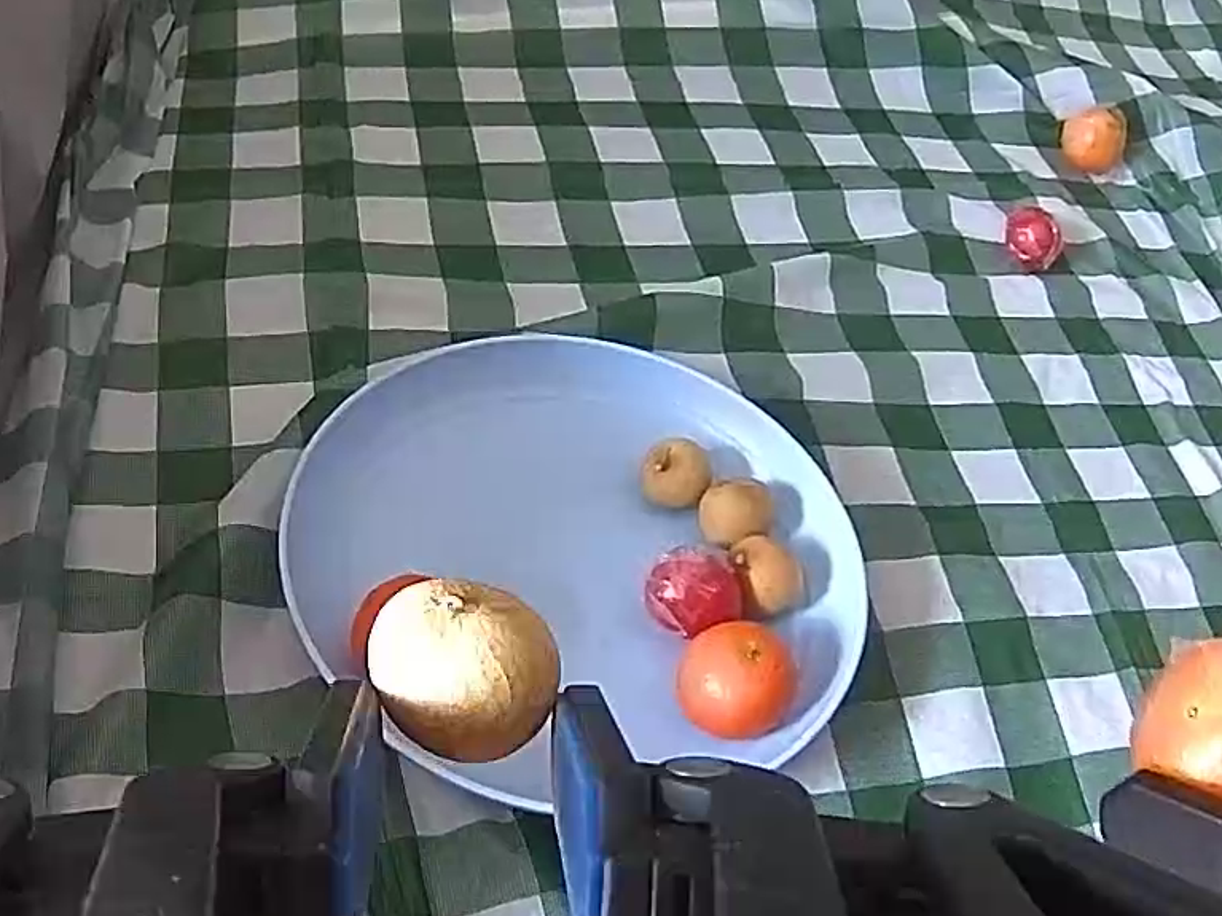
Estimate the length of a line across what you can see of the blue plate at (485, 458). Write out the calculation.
Actual size ≈ 19.2 cm
Edge pixels: (297, 463), (865, 615)
Size in pixels = sqrt((865 - 297)^2 + (615 - 463)^2) = 588 px
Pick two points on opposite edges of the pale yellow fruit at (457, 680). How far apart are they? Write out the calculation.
Actual size ≈ 2.1 cm
Edge pixels: (433, 752), (489, 586)
Size in pixels = sqrt((489 - 433)^2 + (752 - 586)^2) = 175 px
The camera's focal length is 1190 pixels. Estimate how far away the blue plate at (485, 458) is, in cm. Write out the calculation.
Distance = focal length * actual size / size in pixels = 1190 * 19.2 / 588 = 38.9 cm
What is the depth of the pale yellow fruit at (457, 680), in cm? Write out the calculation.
Distance = focal length * actual size / size in pixels = 1190 * 2.1 / 175 = 14.3 cm
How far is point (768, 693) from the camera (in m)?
0.338
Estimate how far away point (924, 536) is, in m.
0.415
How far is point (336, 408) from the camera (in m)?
0.427
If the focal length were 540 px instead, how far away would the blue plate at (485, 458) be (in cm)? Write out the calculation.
Distance = focal length * actual size / size in pixels = 540 * 19.2 / 588 = 17.6 cm
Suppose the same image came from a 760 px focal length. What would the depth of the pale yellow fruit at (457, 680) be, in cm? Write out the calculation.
Distance = focal length * actual size / size in pixels = 760 * 2.1 / 175 = 9.1 cm
